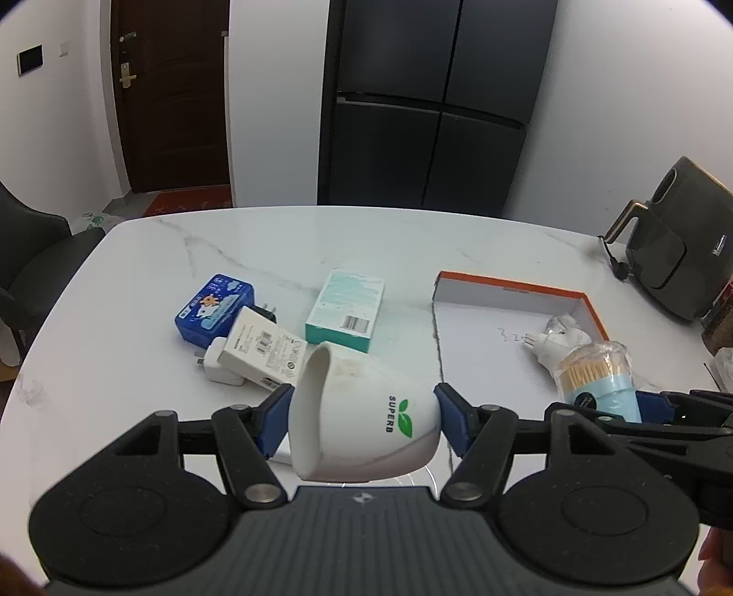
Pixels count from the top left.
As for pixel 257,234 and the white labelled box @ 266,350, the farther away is pixel 257,234.
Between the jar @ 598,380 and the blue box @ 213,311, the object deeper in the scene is the blue box.
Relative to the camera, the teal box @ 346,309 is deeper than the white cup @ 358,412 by 26.4 centimeters.
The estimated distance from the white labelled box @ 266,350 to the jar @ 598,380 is 27.1 centimeters.
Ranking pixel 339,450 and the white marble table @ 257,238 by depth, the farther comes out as the white marble table @ 257,238.
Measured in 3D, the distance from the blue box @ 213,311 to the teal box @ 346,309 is 14.7 centimeters.
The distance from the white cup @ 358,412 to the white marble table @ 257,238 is 45.3 centimeters.
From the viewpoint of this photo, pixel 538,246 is 59.2 centimeters away.
